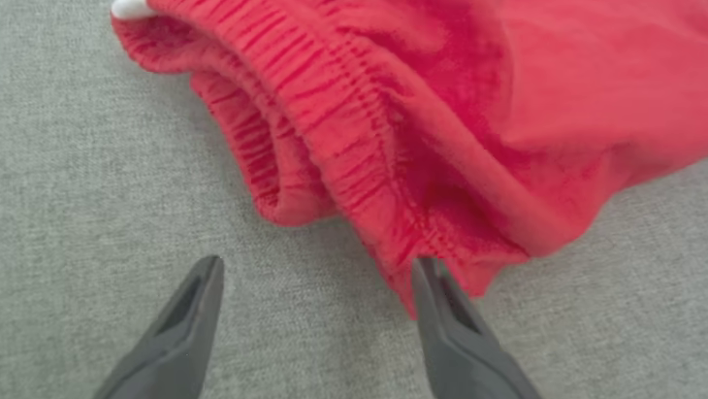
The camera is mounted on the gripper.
The point at (81, 124) has a depth from the camera of 13.1 centimetres.
From where the picture was taken, the point at (5, 126) is about 12.5 centimetres away.
The point at (493, 252) lies at roughly 11.7 centimetres from the camera.
When the point at (289, 267) and the point at (328, 45) are compared by camera distance, the farther is the point at (289, 267).
Between the point at (637, 77) and the point at (454, 342), the one that lies farther from the camera is the point at (637, 77).
The distance separating the point at (454, 342) and the point at (5, 126) is roughly 13.2 centimetres.
A string stretched from the point at (637, 77) to the point at (289, 267) would measure 13.9 centimetres.
Measured point to point, the point at (328, 45) and the point at (81, 124) are 8.3 centimetres apart.
